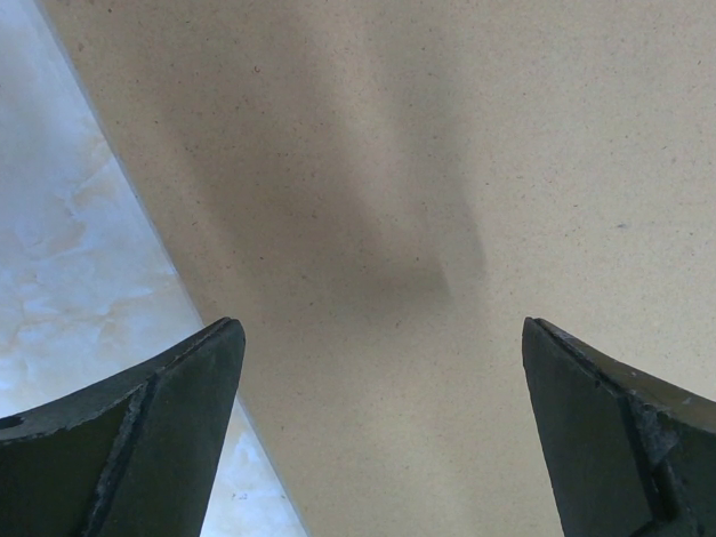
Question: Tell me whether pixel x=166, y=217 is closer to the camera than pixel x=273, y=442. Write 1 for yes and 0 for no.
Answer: 1

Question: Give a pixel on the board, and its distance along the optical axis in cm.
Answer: x=574, y=129, 16.0 centimeters

